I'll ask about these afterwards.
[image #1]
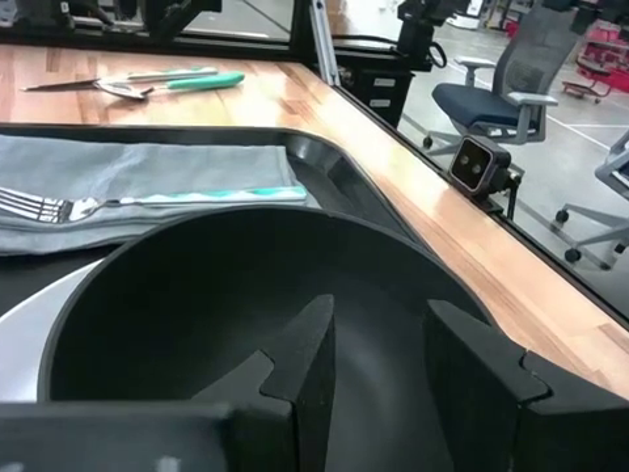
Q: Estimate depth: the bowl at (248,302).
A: 20.8 centimetres
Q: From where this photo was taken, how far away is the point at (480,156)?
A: 30.8 centimetres
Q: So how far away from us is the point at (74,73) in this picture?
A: 39.8 centimetres
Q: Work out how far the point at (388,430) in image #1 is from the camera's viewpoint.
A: 17.3 centimetres
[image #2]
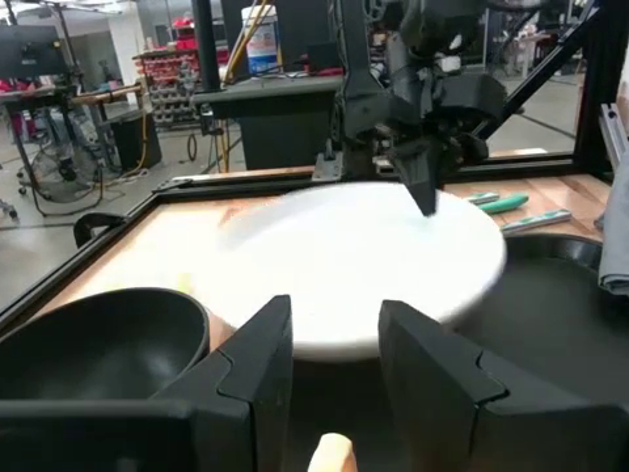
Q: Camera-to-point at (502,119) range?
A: 50.1 centimetres
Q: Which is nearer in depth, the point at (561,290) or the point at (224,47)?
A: The point at (561,290)
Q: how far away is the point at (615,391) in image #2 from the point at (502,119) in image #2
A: 34.9 centimetres
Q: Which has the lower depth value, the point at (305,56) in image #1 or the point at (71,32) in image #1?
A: The point at (71,32) in image #1
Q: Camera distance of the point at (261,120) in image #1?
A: 38.6 centimetres
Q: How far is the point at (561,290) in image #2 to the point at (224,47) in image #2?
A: 89.8 centimetres
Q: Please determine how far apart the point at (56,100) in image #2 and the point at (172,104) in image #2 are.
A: 72.3 centimetres
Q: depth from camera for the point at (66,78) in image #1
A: 38.6 centimetres
